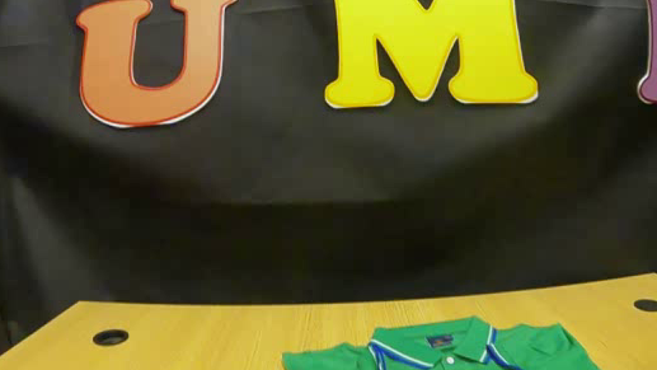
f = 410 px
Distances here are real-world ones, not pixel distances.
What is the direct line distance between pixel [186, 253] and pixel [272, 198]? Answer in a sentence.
distance from pixel [186, 253] to pixel [272, 198] is roughly 0.193 m

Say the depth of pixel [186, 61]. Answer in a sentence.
The picture puts pixel [186, 61] at a depth of 0.623 m.

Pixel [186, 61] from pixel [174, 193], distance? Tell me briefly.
Straight-line distance, pixel [186, 61] to pixel [174, 193]: 0.255 m.

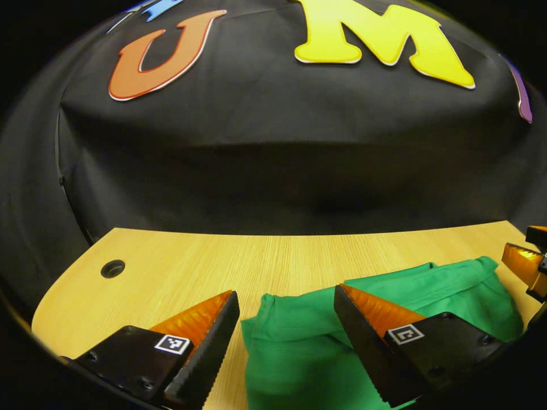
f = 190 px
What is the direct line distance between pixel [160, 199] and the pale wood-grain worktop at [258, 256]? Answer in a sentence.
distance from pixel [160, 199] to the pale wood-grain worktop at [258, 256] is roughly 0.245 m

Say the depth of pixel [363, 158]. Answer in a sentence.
The picture puts pixel [363, 158] at a depth of 0.223 m.

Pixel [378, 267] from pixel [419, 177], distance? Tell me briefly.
Straight-line distance, pixel [378, 267] to pixel [419, 177]: 0.177 m.

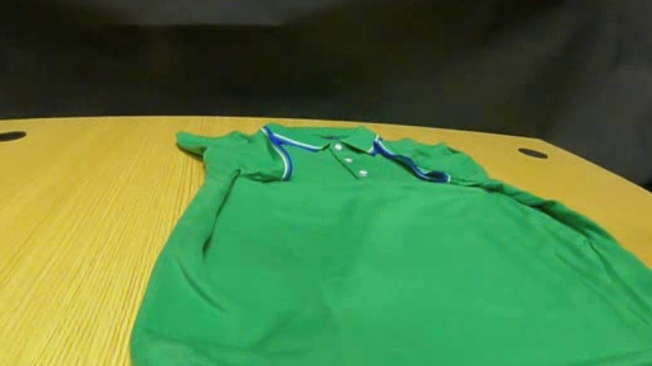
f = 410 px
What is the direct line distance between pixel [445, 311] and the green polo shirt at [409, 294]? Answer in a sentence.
distance from pixel [445, 311] to the green polo shirt at [409, 294] is roughly 0.025 m

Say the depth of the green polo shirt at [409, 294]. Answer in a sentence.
The picture puts the green polo shirt at [409, 294] at a depth of 0.229 m.

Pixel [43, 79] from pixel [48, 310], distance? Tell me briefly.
Straight-line distance, pixel [43, 79] to pixel [48, 310]: 0.618 m.

